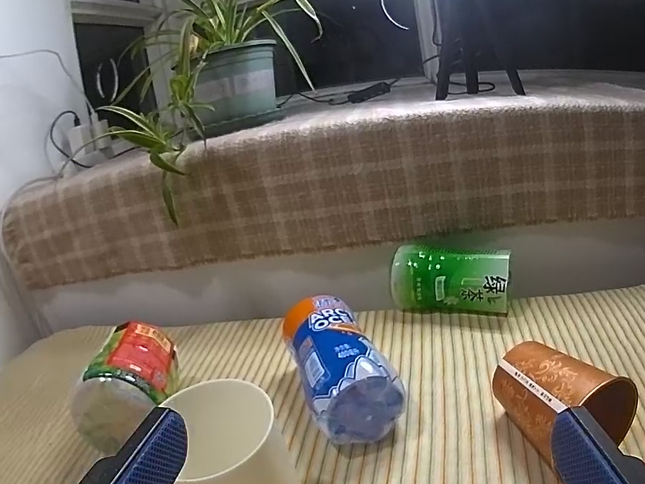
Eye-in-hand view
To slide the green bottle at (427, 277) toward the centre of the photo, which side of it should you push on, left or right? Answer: Right.
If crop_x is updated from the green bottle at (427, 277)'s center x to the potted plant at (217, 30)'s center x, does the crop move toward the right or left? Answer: Left.
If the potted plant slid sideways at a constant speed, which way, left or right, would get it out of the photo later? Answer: Right.
